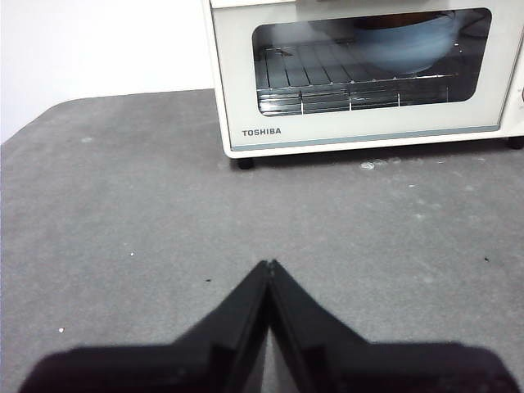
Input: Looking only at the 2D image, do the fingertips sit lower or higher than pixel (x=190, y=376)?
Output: Higher
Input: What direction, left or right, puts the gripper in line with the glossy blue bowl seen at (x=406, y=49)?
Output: Right
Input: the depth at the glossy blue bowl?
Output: 360mm
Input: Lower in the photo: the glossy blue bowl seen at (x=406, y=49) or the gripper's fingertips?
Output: The gripper's fingertips
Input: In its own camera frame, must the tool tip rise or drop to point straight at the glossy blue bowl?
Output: Up
